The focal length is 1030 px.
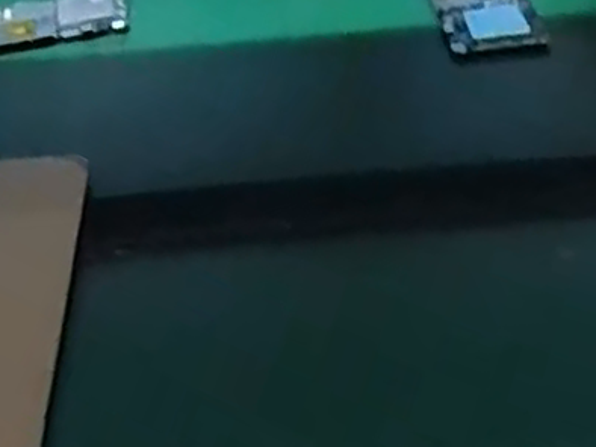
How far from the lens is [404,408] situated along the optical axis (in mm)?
573

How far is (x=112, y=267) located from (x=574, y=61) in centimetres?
35.7

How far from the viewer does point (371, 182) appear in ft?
1.860

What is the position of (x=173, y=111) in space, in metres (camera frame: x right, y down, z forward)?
(-0.080, -0.071, 0.656)

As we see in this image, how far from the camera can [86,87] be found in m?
0.638

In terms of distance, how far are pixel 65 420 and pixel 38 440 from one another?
18mm

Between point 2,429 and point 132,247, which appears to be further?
point 132,247

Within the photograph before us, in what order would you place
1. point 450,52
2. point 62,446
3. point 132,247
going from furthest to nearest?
point 450,52
point 132,247
point 62,446

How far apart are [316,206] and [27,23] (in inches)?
12.15

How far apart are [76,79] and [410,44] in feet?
0.730

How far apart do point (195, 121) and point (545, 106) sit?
241 millimetres

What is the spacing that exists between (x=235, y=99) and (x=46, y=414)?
0.860ft

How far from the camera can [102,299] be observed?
539 millimetres

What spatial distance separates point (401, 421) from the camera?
22.56 inches

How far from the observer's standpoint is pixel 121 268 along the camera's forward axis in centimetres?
54.7

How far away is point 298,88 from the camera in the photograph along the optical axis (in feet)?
2.248

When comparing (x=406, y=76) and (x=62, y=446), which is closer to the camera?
(x=62, y=446)

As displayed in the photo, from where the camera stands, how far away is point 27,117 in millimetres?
654

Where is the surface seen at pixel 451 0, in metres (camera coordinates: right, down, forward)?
(0.109, -0.157, 0.725)

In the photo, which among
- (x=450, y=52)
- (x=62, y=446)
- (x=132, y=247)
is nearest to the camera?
(x=62, y=446)

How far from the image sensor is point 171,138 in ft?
2.171

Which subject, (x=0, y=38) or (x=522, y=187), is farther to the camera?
(x=0, y=38)

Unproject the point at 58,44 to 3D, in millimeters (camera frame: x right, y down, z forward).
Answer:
(-171, -127, 730)
